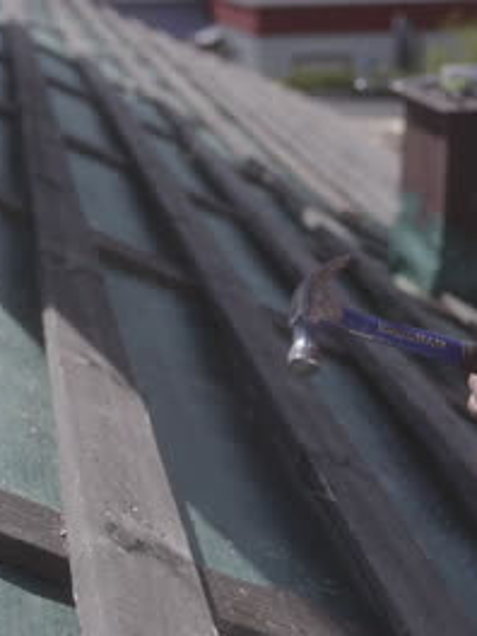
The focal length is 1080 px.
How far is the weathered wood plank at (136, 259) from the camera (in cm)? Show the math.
Opposite edges: (91, 238), (194, 286)
True size: about 34.9 cm
Size in the image = sqrt((194 - 91)^2 + (286 - 238)^2) = 114 px
Depth = focal length * true size / size in the image = 1080 * 34.9 / 114 = 330.6 cm
